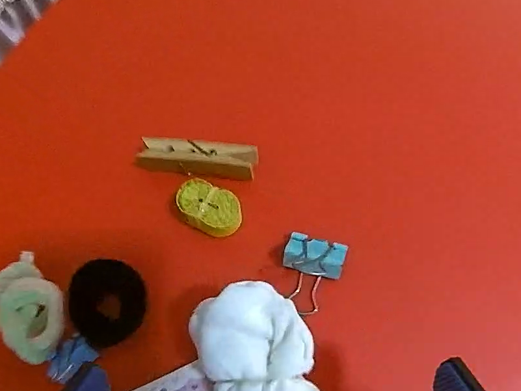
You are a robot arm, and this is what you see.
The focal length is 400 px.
> If the image is split into two equal columns numbered 0 and 1 from the right, which holds the wooden clothespin, column 0 or column 1? Return JSON.
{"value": "column 1"}
> Moving the wooden clothespin the least distance sideways to touch a side border, which border, right or left, would it touch? Return JSON.
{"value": "left"}
